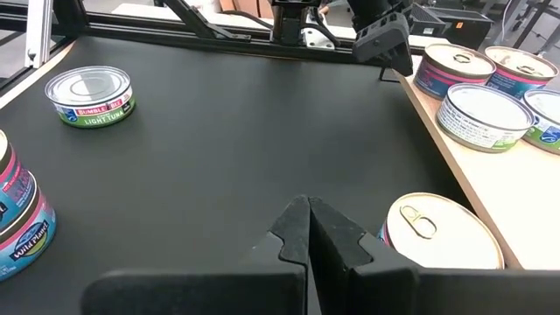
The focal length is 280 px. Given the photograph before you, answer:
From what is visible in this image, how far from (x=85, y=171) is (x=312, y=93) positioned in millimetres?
303

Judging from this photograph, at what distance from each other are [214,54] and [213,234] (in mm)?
343

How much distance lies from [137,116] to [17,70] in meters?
0.215

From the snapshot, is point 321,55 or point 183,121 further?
point 321,55

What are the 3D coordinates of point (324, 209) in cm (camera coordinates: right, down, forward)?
(1.4, 1.6, 9.3)

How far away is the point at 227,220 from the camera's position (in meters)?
0.256

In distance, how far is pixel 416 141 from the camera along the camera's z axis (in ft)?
1.211

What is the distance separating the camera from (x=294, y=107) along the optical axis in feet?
1.295

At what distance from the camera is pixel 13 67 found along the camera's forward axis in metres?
0.402

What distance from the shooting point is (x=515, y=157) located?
11.64 inches

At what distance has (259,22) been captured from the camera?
1.867 feet

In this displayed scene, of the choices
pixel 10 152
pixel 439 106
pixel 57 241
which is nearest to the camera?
pixel 10 152

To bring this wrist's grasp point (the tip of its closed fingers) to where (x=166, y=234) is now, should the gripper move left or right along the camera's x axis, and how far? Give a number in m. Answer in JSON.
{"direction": "left", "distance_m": 0.108}

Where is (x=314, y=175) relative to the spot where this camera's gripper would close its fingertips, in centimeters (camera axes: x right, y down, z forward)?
(2.4, -0.1, 19.7)

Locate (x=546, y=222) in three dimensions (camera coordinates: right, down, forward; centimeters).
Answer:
(22.1, 5.3, 23.7)

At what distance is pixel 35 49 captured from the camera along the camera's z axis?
0.402 metres

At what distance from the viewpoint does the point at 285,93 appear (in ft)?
1.374

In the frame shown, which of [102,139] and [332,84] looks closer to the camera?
[102,139]

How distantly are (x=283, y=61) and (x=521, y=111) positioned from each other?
1.101 feet

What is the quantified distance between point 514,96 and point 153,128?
17.30 inches

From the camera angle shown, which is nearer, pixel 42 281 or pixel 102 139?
pixel 42 281

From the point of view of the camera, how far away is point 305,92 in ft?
1.399

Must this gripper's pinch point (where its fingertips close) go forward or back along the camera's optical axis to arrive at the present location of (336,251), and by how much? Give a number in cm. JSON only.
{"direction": "back", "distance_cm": 4.2}

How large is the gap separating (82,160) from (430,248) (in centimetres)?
33.1

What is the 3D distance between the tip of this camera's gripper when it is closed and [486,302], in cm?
7.5

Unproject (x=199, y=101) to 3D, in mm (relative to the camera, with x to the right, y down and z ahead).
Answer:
(-111, -76, 381)

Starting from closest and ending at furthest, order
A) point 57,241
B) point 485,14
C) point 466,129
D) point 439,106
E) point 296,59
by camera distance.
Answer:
1. point 57,241
2. point 466,129
3. point 439,106
4. point 296,59
5. point 485,14
